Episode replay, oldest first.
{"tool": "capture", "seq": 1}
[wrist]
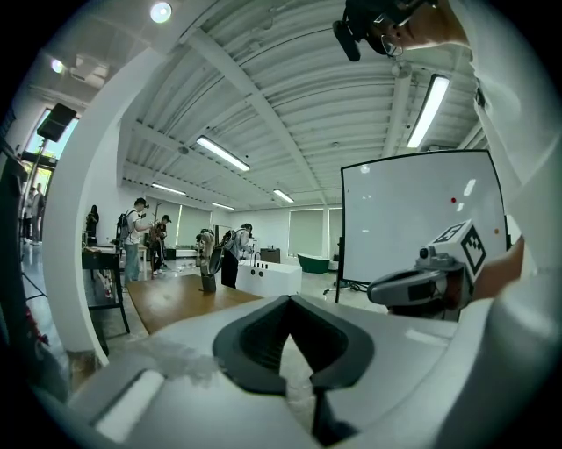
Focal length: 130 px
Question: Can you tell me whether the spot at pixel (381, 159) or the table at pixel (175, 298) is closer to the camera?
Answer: table at pixel (175, 298)

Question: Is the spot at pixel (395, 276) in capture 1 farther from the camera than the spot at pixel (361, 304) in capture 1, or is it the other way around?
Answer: spot at pixel (361, 304) in capture 1

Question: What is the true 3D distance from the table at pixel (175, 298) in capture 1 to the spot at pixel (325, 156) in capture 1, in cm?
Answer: 311.1

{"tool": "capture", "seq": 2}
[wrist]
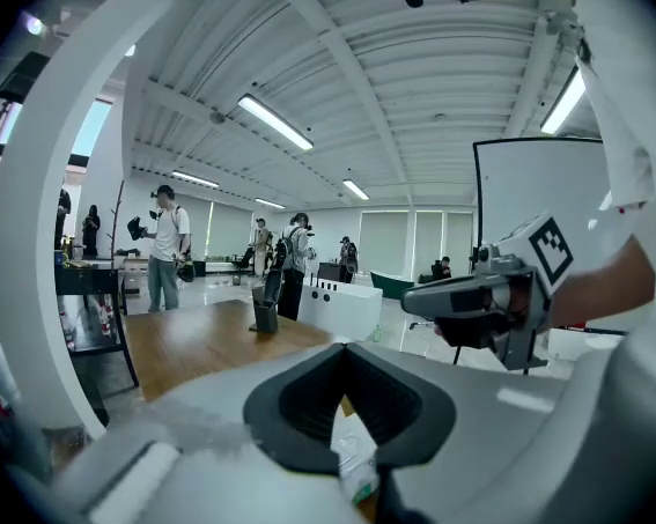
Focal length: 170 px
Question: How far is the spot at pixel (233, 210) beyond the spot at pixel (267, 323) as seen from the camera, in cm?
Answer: 436.7

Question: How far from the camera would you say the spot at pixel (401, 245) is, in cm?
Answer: 419.3

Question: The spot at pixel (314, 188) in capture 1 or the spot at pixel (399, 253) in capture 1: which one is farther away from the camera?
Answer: spot at pixel (314, 188) in capture 1

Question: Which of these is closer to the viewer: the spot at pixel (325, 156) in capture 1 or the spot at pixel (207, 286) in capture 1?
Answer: spot at pixel (207, 286) in capture 1

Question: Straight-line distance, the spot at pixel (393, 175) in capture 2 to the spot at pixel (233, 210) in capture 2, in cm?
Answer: 465.0

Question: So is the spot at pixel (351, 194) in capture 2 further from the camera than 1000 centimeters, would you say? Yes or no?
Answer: no

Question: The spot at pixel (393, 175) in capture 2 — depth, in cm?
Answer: 328.7

